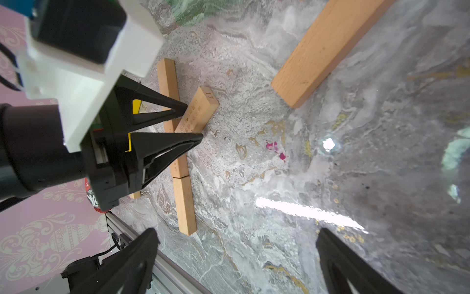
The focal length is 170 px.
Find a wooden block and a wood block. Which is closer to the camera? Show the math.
Wooden block: pixel (346, 18), depth: about 9.0 cm
Wood block: pixel (203, 106), depth: about 17.5 cm
Comparison: 9.0 < 17.5
Closer to the camera: wooden block
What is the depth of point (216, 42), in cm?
17.2
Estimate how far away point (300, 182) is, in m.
0.132
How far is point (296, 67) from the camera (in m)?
0.110
